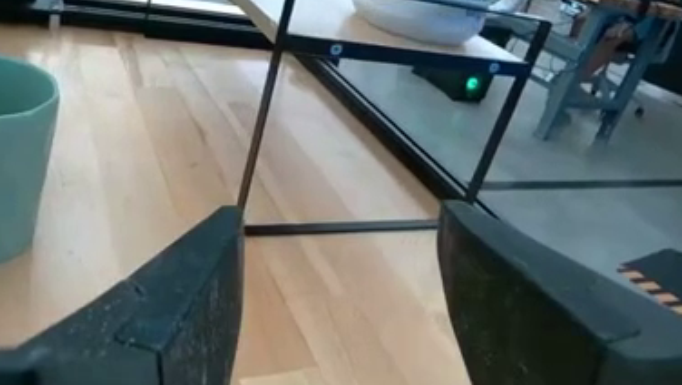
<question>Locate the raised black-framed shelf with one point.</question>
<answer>(390, 4)</answer>
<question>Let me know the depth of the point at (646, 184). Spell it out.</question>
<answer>three hundred fifty-four centimetres</answer>
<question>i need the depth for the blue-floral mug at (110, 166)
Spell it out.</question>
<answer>not in the image</answer>
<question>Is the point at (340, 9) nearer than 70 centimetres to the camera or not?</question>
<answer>yes</answer>
